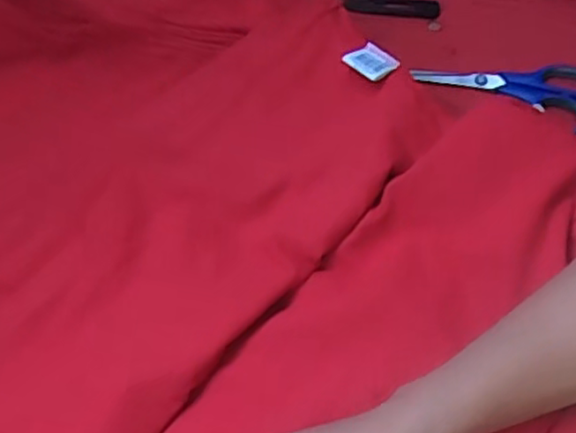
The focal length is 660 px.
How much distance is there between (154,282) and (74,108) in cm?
18.0

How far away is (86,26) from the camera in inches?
22.20

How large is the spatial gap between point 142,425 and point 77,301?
9.1cm

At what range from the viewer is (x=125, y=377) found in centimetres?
41.1

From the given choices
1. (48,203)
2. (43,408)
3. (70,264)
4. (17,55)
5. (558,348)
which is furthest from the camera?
(17,55)

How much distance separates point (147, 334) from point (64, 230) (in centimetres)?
10.6

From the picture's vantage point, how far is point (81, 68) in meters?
0.562

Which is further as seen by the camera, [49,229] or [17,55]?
[17,55]

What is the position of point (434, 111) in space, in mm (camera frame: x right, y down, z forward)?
(109, -78, 482)

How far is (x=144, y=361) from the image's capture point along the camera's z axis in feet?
1.363

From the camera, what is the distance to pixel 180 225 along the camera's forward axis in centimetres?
46.7

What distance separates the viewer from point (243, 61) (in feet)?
1.776

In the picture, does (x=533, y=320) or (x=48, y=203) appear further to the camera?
(x=48, y=203)

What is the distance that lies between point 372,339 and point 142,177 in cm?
20.0

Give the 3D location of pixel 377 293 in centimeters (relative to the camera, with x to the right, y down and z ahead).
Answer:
(5.8, 5.0, 42.5)

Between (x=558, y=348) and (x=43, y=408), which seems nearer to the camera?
(x=558, y=348)

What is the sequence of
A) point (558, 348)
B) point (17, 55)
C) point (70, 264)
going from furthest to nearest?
point (17, 55)
point (70, 264)
point (558, 348)

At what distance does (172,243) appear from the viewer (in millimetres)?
460

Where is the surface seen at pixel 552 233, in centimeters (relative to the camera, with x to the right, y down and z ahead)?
(17.8, 1.1, 42.3)

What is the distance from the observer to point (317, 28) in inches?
20.86

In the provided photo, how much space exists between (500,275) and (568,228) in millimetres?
60

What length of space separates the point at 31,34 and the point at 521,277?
43.0 cm

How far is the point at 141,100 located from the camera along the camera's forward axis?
54.0 centimetres
